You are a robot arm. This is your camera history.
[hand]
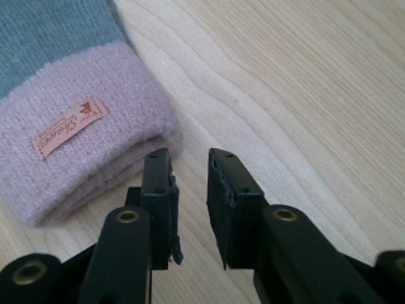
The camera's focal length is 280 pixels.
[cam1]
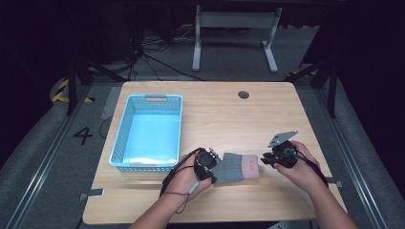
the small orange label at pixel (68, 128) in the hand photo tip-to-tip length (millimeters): 37
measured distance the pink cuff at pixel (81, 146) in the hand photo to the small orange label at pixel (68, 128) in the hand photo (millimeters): 10
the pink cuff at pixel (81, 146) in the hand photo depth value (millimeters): 126
